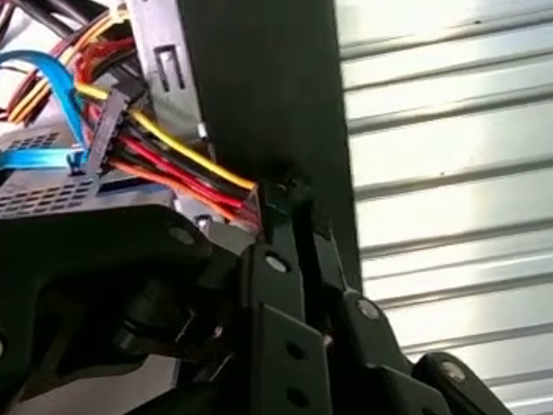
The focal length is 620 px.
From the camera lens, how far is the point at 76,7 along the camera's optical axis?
0.801 feet

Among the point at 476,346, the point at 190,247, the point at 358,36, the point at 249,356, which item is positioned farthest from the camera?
the point at 476,346

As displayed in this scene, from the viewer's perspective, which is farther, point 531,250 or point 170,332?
point 531,250

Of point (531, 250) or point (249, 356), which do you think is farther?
point (531, 250)

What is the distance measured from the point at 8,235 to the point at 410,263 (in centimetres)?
32.6

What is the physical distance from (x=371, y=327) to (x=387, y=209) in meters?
0.26

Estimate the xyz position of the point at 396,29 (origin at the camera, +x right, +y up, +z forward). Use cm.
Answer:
(6.0, 8.9, 32.8)

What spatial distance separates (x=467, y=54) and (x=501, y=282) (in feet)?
0.48

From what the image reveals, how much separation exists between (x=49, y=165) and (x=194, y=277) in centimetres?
16.9

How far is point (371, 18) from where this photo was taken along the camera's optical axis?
1.067 ft

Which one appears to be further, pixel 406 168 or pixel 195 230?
pixel 406 168

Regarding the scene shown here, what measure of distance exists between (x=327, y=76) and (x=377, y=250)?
0.24 meters

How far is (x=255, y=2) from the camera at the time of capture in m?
0.15

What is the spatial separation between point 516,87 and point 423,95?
0.05m

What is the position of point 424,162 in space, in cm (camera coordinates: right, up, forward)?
(8.3, 2.4, 36.1)

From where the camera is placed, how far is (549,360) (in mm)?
428

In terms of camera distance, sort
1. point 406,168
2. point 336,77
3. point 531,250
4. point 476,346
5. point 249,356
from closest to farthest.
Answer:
1. point 249,356
2. point 336,77
3. point 406,168
4. point 531,250
5. point 476,346

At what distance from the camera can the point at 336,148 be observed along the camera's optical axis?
16.6 cm

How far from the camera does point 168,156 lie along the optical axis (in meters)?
0.16

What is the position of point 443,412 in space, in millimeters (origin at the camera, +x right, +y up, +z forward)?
(26, -32, 97)

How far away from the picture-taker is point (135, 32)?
0.16 meters

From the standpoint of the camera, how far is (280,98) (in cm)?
16.0

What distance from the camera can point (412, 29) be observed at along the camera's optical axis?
12.95 inches
